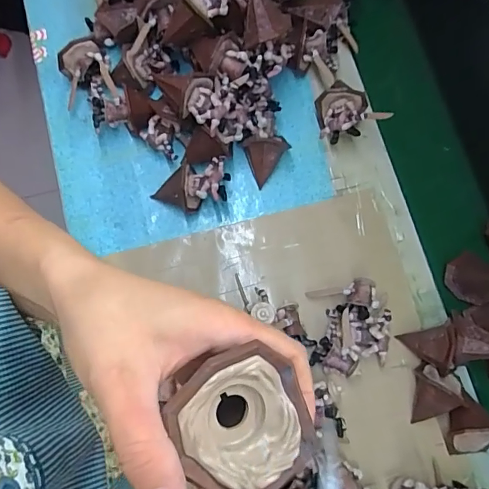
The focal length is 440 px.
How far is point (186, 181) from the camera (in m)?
0.544
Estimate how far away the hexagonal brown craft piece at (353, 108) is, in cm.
58.6
